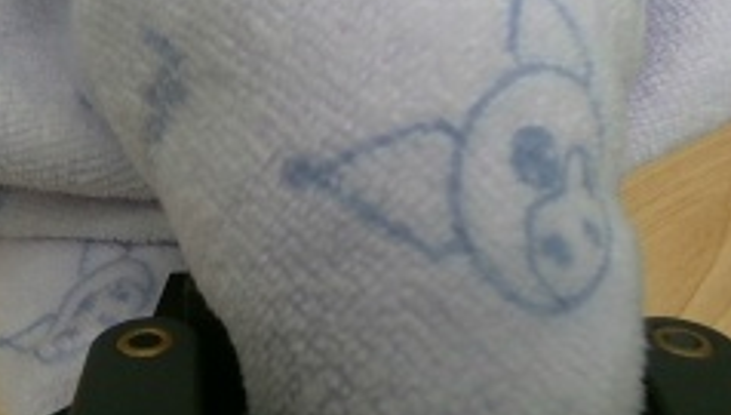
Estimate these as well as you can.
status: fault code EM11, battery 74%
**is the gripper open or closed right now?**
it's open, with its two dark fingers spread apart.

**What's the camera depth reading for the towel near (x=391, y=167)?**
59 mm.

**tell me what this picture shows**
a close-up of a pale towel with a blue cartoon animal face on it, between two black gripper fingers, with a light wood surface off to the right.

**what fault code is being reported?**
the fault code is EM11.

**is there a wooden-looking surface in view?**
yes, on the right side.

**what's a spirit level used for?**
it's used to check whether a surface is perfectly horizontal or vertical.

